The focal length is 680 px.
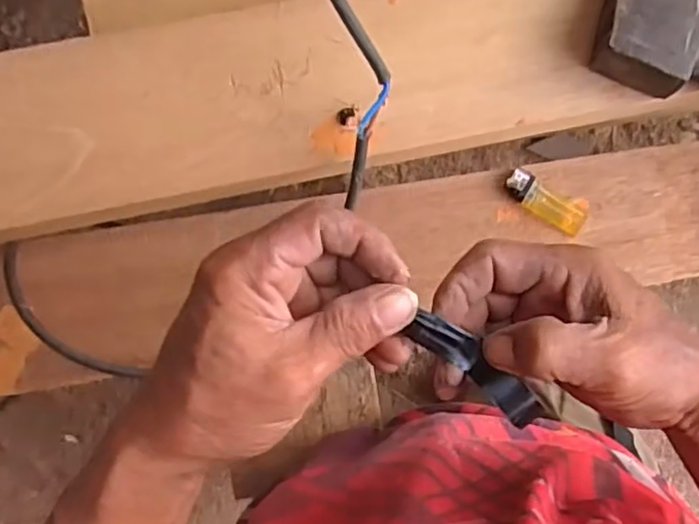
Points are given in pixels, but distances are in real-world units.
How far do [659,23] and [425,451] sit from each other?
0.986 ft

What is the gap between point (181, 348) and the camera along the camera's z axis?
0.960 ft

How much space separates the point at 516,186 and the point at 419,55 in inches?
4.64

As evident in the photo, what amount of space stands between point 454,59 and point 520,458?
9.94 inches

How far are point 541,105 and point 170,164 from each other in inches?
9.47

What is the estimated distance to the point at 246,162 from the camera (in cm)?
46.2

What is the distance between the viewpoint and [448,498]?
0.34m

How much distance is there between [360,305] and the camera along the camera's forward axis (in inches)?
11.69

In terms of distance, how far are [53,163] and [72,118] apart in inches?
1.17

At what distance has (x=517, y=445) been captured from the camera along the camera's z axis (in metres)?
0.41

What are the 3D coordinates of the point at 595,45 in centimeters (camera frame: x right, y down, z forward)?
(16.5, -14.1, 44.1)

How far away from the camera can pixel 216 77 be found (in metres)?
0.46

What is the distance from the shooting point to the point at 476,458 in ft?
1.27

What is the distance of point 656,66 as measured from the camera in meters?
0.40

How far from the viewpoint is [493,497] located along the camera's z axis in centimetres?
34.4

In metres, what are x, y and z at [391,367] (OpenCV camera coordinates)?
(0.022, 0.051, 0.316)

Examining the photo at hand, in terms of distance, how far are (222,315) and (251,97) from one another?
0.21 meters

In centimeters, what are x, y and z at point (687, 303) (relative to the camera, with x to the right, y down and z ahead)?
(68.1, 8.3, 125.9)
